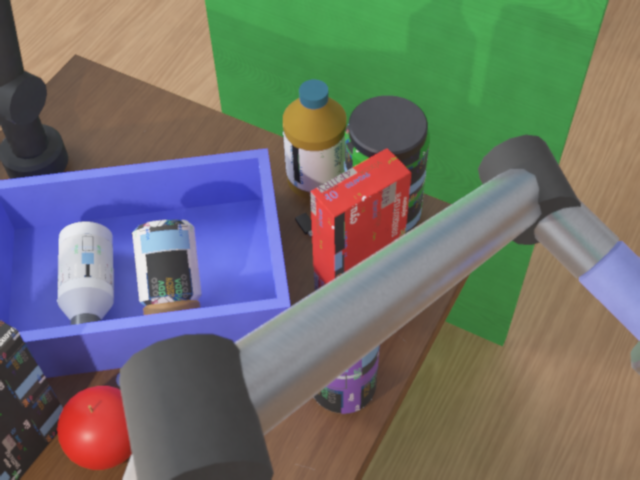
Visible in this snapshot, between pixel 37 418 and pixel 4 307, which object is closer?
pixel 37 418

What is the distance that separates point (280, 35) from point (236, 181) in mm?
491

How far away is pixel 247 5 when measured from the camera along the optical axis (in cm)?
141.7

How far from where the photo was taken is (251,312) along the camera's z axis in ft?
2.877

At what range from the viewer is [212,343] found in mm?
395

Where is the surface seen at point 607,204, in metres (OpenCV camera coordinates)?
(0.622, -0.077, 1.994)

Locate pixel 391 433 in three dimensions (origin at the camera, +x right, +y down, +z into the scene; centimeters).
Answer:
(13.2, 35.7, 170.0)

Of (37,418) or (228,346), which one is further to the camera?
(37,418)

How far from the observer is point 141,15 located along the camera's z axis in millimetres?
2368

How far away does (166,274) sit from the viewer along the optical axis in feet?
2.932

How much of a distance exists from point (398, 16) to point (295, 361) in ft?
3.085

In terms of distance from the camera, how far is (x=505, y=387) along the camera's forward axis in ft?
5.739

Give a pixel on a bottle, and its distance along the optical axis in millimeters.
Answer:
(313, 139), 964 millimeters

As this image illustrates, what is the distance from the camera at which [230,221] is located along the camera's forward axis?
40.42 inches

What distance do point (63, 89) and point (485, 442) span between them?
0.993m

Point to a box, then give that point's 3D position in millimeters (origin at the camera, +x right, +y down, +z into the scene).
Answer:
[358, 215], at (35, -22, 844)

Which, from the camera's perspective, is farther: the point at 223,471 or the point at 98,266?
the point at 98,266

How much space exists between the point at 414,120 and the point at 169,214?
0.988ft

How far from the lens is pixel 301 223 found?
1020mm
